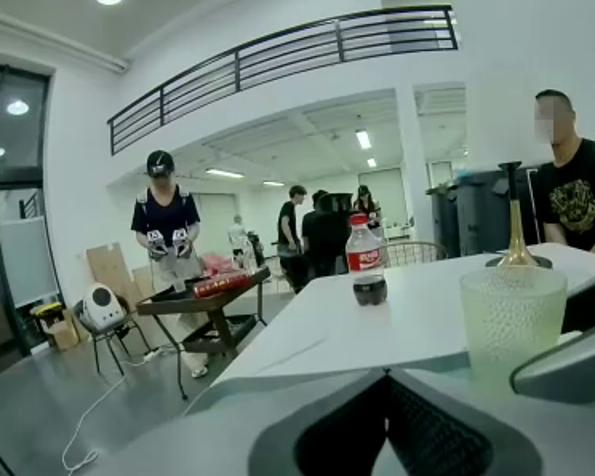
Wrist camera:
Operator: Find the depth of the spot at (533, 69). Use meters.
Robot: 1.07
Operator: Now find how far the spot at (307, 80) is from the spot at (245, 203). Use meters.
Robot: 5.07
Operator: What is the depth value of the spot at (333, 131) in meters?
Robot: 4.14
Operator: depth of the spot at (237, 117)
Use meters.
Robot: 3.25
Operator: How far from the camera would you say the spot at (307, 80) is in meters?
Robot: 2.85
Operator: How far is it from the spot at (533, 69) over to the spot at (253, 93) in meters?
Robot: 3.18
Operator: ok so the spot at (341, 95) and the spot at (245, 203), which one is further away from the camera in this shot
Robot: spot at (245, 203)
